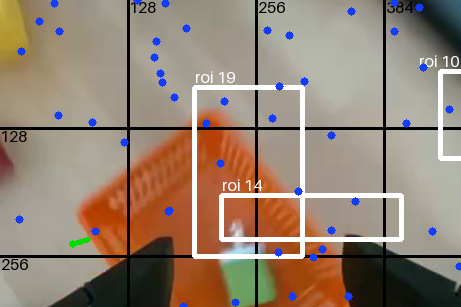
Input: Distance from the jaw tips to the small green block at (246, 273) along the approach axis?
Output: Approx. 12.8 centimetres
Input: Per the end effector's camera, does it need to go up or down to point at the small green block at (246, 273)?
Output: Down
